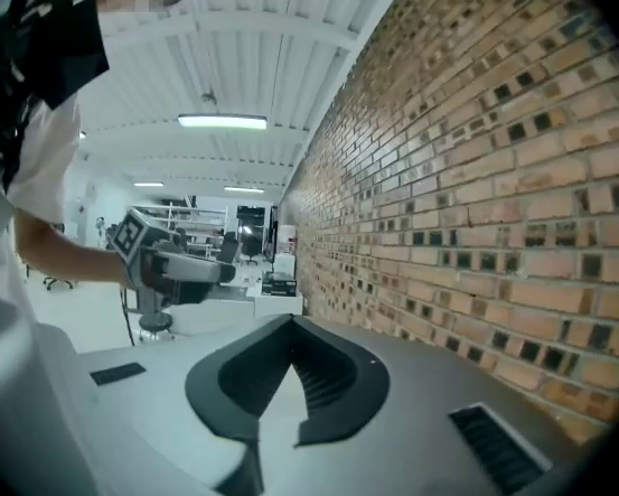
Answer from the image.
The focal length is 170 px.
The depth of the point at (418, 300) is fifty-five centimetres.
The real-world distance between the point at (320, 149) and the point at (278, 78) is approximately one hundred three centimetres.
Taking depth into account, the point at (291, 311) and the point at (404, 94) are one hundred ninety centimetres apart.
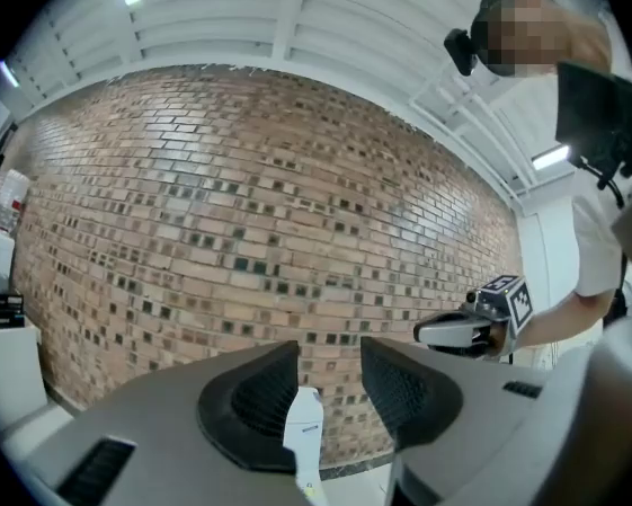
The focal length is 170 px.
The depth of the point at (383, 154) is ninety-three centimetres.
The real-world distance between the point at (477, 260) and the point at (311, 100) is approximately one hundred sixty-nine centimetres.
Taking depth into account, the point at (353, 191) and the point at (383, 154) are forty centimetres apart.
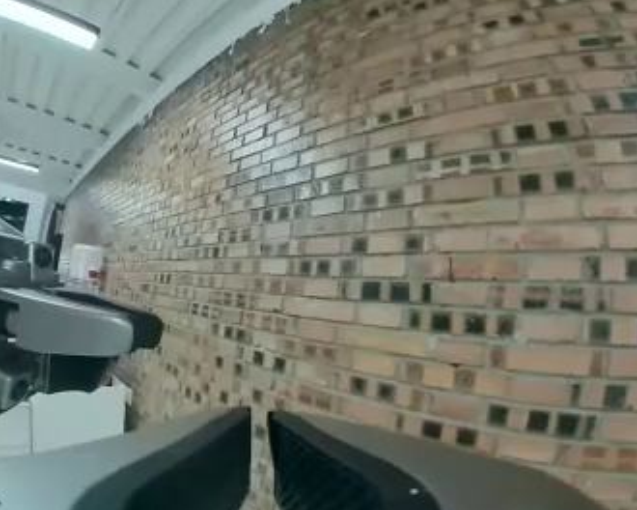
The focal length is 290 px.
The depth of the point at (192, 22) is one hundred sixty-five centimetres.
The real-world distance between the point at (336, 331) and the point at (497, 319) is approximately thirty-nine centimetres.
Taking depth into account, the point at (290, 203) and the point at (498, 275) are sixty-four centimetres apart.
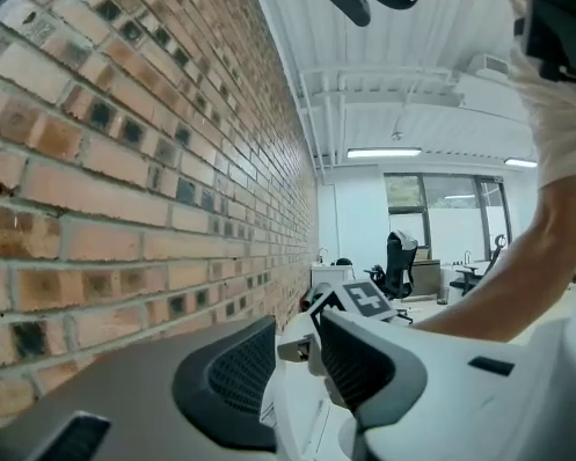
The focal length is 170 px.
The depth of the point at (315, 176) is three hundred thirty-two centimetres.
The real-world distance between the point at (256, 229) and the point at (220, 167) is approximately thirty centimetres.
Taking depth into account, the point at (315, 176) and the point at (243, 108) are two hundred eighty-nine centimetres apart.
